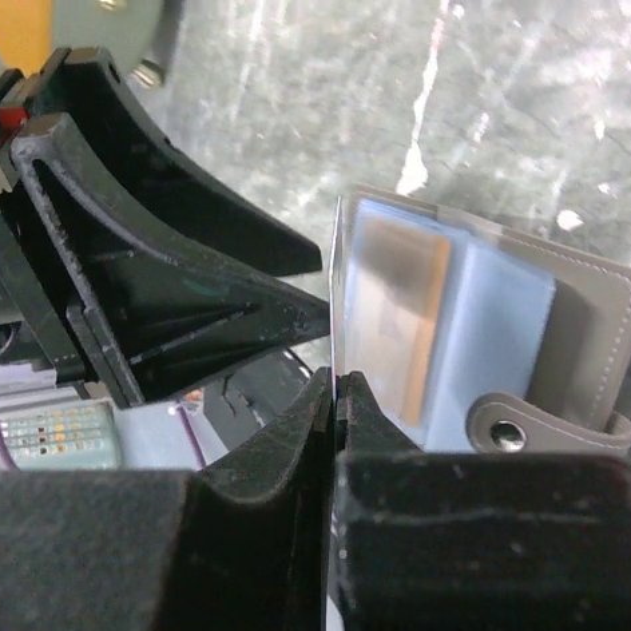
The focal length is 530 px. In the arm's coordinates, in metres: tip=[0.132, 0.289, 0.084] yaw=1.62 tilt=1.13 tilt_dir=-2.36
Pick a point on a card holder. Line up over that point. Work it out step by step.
Card holder: pixel (602, 300)
Where the gripper would land: (488, 352)
Gap right in the image: about 0.037 m
Gap up in the image: about 0.021 m
Image right, in the arm's axes = (cos(yaw), sin(yaw)) = (cos(1.62), sin(1.62)) = (-0.049, 0.999)
Image up, in the arm's axes = (-sin(yaw), cos(yaw)) = (-0.999, -0.049)
Move = gap right * image right + gap up * image up = 0.037 * (-0.049, 0.999) + 0.021 * (-0.999, -0.049) = (-0.023, 0.036) m
New position = tip + move = (0.132, 0.289) + (-0.023, 0.036) = (0.109, 0.325) m
Length of the move = sqrt((-0.023)^2 + 0.036^2) = 0.043 m
Lined up before the move (within 0.02 m)? 0.043 >= 0.02, so no
